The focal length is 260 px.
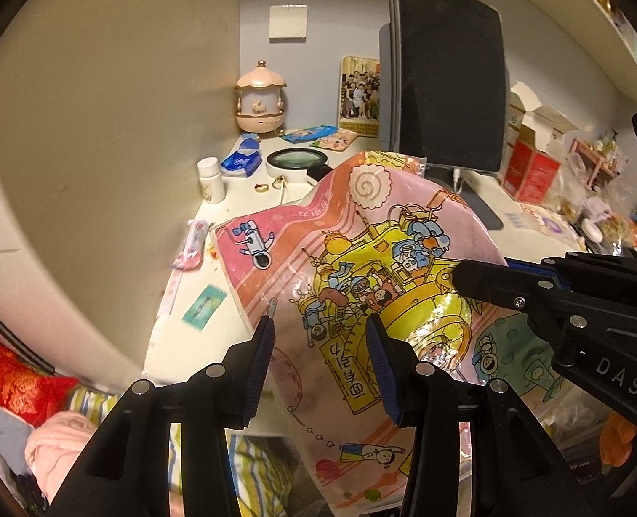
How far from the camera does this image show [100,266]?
0.137m

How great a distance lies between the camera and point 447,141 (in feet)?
1.029

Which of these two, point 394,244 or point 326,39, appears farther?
point 326,39

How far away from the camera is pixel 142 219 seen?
197 millimetres

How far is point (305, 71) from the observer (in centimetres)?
49.2

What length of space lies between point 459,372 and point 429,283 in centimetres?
4.9

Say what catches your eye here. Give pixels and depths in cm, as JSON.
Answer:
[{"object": "pink wrapper", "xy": [191, 246], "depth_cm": 27.0}, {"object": "white pill bottle", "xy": [210, 180], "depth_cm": 32.5}, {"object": "peach-coloured carousel ornament", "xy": [259, 97], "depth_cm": 45.5}, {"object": "pink cartoon-printed snack bag", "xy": [363, 278], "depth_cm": 13.4}, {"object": "teal packet", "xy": [203, 304], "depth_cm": 23.3}, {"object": "blue tissue pack", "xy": [241, 161], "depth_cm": 41.5}]

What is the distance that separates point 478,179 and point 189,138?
1.831ft

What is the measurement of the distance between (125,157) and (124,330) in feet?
0.466

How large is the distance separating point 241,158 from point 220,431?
445mm

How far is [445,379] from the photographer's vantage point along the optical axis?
0.226 ft

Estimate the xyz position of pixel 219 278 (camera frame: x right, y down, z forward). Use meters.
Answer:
(-0.103, 0.021, 0.256)

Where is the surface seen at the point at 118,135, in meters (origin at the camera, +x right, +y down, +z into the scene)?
(-0.157, -0.097, 0.141)

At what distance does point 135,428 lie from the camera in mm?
45

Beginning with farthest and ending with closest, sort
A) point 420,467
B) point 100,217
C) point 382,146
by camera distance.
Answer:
1. point 382,146
2. point 100,217
3. point 420,467

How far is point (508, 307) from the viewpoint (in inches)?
3.43

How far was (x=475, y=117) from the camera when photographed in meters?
0.299

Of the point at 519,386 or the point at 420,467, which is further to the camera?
the point at 519,386
